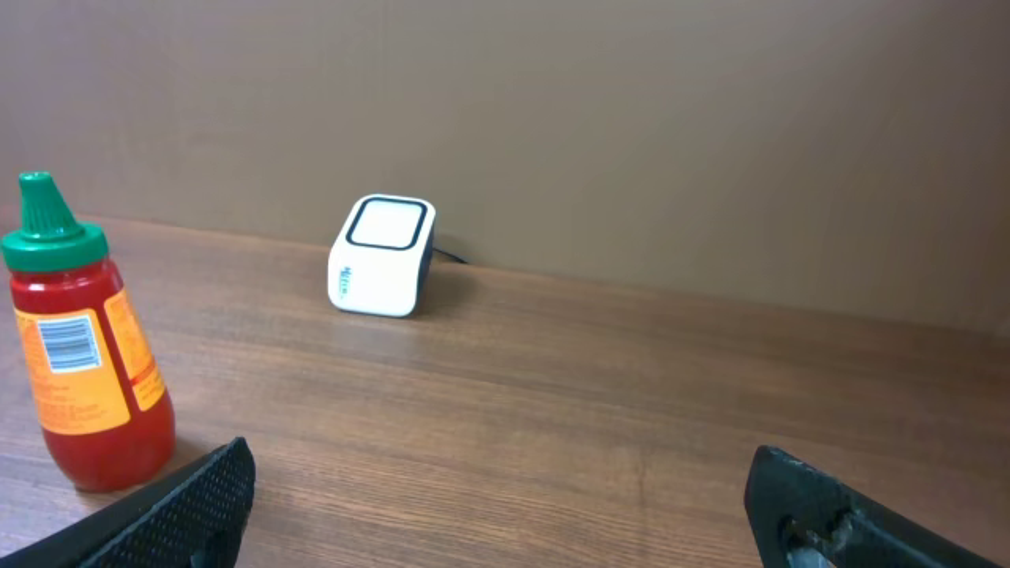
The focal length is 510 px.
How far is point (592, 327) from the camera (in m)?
0.528
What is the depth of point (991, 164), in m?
0.525
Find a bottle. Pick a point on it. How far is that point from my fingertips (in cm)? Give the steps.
Where the fingertips would meet: at (499, 470), depth ~ 9.5 cm
Bottle: at (103, 403), depth ~ 27.0 cm
Forward = object depth - fingertip depth = 27.0 - 9.5 = 17.5 cm
Right of the fingertips ~ -21.1 cm
Down from the fingertips ~ 3.0 cm
Total distance = sqrt(forward**2 + right**2 + down**2) = sqrt(17.5**2 + (-21.1)**2 + 3.0**2) = 27.6 cm
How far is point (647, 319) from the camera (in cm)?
55.4
